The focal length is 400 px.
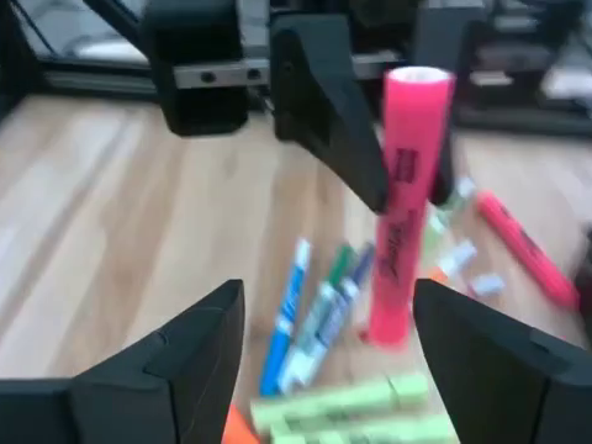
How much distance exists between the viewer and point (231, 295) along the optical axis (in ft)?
0.307

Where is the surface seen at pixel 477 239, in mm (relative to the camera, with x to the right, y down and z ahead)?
(169, 17, 372)

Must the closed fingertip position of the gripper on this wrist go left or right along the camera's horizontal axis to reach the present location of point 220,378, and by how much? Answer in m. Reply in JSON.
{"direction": "left", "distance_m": 0.025}

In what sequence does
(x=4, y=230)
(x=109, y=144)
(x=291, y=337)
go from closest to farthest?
(x=291, y=337), (x=4, y=230), (x=109, y=144)

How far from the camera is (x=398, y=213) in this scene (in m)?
0.133

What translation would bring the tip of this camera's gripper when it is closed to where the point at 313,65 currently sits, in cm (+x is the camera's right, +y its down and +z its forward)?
(-0.3, -7.7, 3.9)

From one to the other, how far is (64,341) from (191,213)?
147mm

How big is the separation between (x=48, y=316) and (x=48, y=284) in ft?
0.098

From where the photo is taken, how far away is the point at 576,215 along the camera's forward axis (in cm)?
40.0

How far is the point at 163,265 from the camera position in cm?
33.6

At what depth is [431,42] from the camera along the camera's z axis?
0.152 meters

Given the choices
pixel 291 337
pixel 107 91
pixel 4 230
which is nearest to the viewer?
pixel 291 337

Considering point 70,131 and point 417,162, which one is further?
point 70,131

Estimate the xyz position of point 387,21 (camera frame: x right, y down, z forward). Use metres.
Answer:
(0.039, -0.085, 0.170)

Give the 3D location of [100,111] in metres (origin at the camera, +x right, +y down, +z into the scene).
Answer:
(-0.236, -0.133, 0.477)

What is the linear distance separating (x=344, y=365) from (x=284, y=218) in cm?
14.7

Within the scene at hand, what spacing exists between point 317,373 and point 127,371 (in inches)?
9.52

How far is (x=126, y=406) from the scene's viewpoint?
0.046 metres

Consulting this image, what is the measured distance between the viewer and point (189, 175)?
0.410 metres

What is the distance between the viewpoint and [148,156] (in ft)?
1.403

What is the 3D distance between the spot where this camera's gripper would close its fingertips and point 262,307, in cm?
21.4

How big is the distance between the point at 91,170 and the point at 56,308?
0.161 meters

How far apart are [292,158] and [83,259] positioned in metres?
0.227

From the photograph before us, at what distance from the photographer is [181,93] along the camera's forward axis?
0.180 m

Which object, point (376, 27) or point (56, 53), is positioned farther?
point (56, 53)

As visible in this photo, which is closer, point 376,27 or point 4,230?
point 376,27

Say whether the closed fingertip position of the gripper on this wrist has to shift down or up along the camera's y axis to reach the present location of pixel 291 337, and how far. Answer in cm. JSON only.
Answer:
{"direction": "down", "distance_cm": 6.7}
